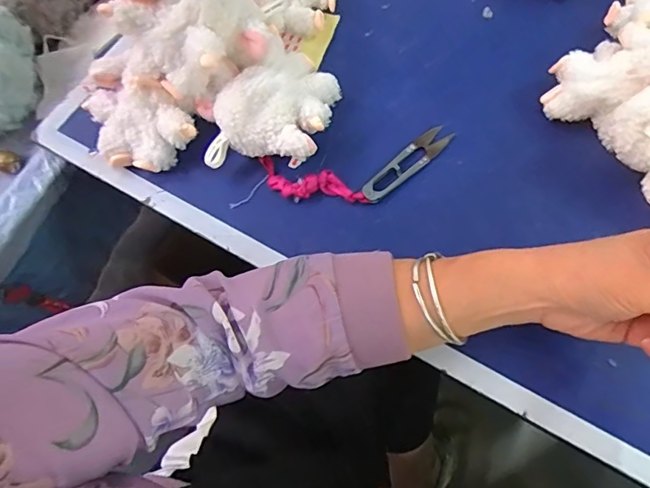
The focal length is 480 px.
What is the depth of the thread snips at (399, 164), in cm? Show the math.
Opposite edges: (367, 201), (452, 133)
True span ≈ 10.0 cm
Span in pixels = √((452 − 367)² + (201 − 133)²) = 109 px
Depth = focal length × true span / span in pixels = 480 × 10.0 / 109 = 44.0 cm
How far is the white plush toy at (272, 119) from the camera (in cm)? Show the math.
Opposite edges: (215, 98), (341, 98)
True span ≈ 11.4 cm
Span in pixels = 341 − 215 = 126 px
Depth = focal length × true span / span in pixels = 480 × 11.4 / 126 = 43.4 cm
